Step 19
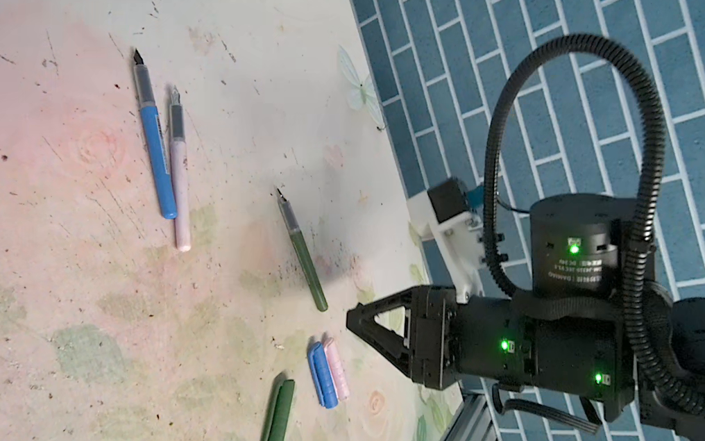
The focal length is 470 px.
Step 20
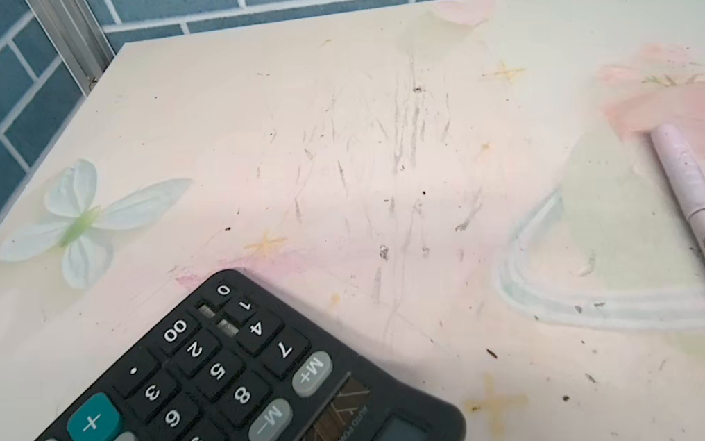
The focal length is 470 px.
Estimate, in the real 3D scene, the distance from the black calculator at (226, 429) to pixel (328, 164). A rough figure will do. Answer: 16 cm
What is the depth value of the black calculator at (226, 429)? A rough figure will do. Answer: 17 cm
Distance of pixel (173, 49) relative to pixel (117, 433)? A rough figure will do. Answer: 34 cm
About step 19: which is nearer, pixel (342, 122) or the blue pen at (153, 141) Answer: the blue pen at (153, 141)
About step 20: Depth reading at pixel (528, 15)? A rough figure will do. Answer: 36 cm
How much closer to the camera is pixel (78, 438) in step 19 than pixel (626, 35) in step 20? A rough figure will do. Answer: 5 cm
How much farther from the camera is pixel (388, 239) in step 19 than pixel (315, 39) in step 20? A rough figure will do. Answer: 22 cm
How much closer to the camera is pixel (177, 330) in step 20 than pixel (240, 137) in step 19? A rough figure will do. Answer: 22 cm
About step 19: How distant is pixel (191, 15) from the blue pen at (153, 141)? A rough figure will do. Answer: 13 cm
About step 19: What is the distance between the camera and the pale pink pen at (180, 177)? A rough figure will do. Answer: 36 cm
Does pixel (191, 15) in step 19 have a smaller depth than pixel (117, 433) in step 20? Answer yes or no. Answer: no
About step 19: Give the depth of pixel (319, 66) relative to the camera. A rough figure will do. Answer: 57 cm
